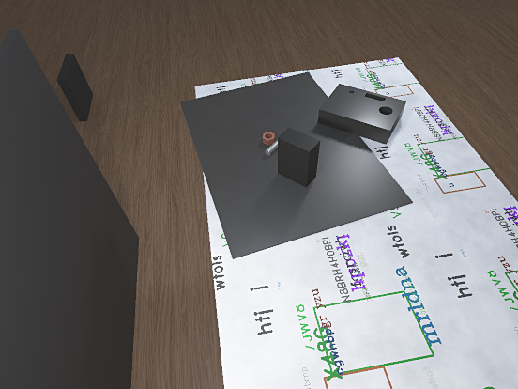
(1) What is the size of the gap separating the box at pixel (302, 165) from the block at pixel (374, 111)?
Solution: 0.150 m.
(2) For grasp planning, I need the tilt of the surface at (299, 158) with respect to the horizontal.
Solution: 90 deg.
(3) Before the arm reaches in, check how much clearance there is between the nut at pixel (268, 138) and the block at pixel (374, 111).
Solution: 0.113 m.
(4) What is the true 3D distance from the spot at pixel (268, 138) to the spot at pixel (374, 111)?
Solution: 0.241 m.
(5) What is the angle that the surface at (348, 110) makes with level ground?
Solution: 0 deg.
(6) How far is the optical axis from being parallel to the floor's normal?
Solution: 41 deg.
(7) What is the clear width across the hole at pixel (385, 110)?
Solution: 0.030 m.
